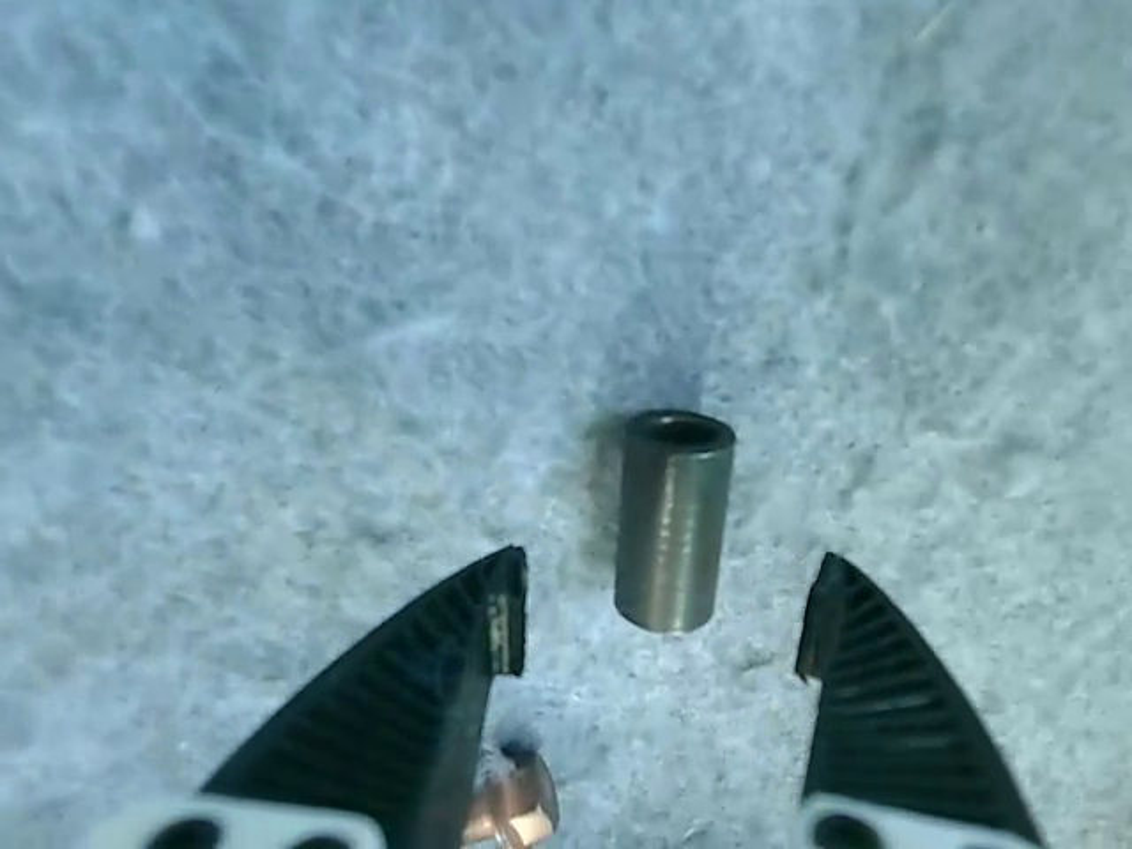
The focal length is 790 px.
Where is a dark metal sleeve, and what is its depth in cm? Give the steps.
Location: (676, 519)
Opposite edges: (657, 632), (682, 411)
Span in pixels = √((682 − 657)² + (632 − 411)²) = 222 px
Real span ≈ 3.7 cm
Distance = focal length × real span ÷ span in pixels = 790 × 3.7 ÷ 222 = 13.2 cm
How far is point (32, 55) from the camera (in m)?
0.098
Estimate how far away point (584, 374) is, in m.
0.130
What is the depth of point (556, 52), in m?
0.110
